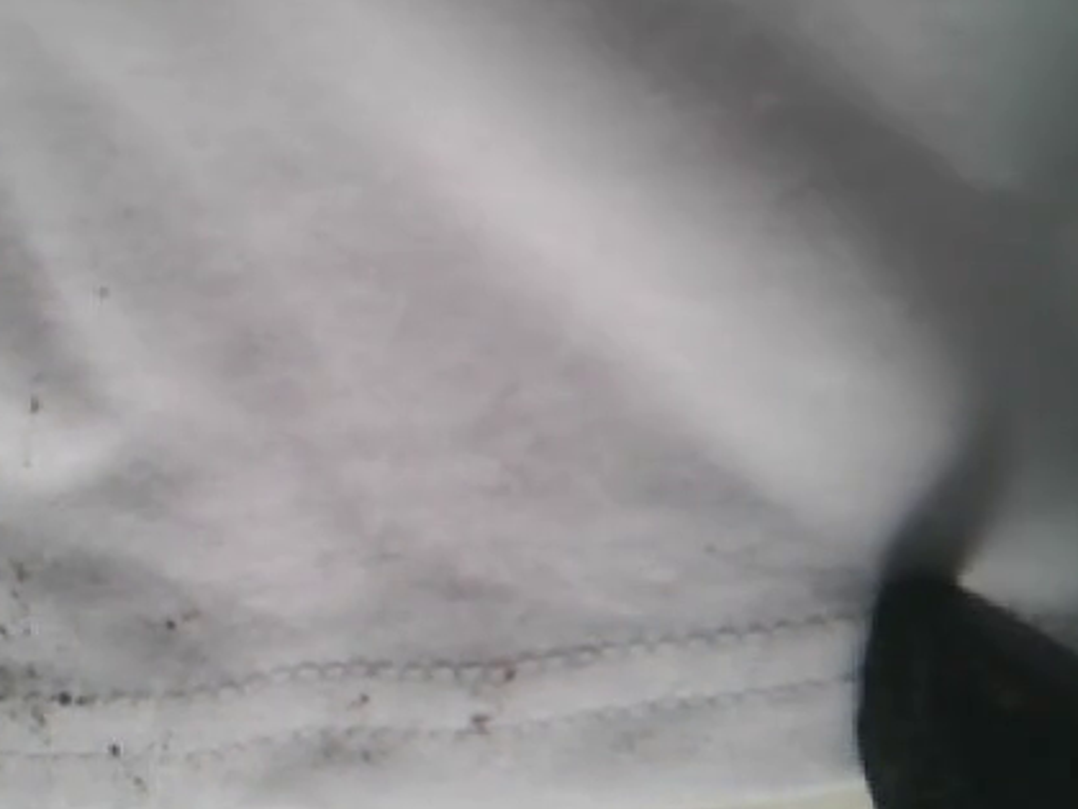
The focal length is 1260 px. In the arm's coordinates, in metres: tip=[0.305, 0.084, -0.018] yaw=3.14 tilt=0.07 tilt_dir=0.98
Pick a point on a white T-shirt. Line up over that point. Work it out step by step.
White T-shirt: pixel (363, 265)
Where the gripper would land: (384, 661)
Error right in the image ≈ -0.003 m
Error up in the image ≈ 0.039 m
Image right, in the arm's axes = (cos(yaw), sin(yaw)) = (cos(3.14), sin(3.14)) = (-1.000, 0.002)
Image up, in the arm's axes = (-sin(yaw), cos(yaw)) = (-0.002, -1.000)
Move = error right * image right + error up * image up = -0.003 * (-1.000, 0.002) + 0.039 * (-0.002, -1.000) = (0.003, -0.039) m
New position = tip + move = (0.305, 0.084) + (0.003, -0.039) = (0.308, 0.045) m
Length of the move = sqrt(0.003^2 + (-0.039)^2) = 0.039 m
Lined up to begin with (within 0.02 m)? 0.039 >= 0.02, so no
